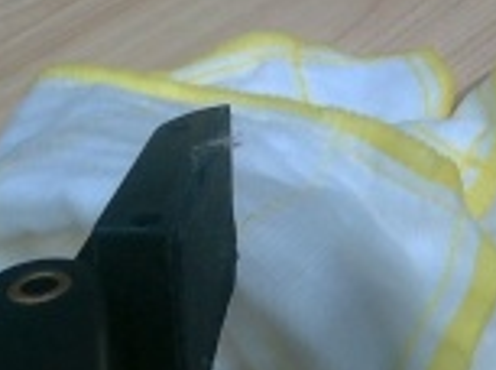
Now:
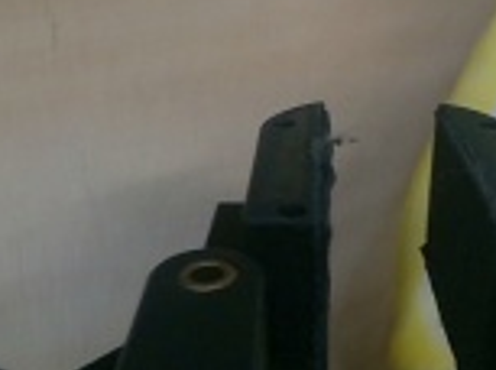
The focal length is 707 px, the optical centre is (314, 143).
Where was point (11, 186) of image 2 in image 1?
out of view
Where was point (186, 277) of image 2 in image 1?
on the gripper
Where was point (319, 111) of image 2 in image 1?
on the gripper
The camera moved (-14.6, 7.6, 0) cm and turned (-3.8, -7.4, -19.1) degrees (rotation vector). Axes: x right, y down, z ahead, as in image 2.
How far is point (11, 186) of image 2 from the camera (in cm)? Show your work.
Match in image 1: out of view, so can't triangulate
Depth: about 13.5 cm
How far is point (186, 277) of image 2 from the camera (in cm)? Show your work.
Match in image 1: it moves with the camera, so can't triangulate
Depth: about 7.4 cm
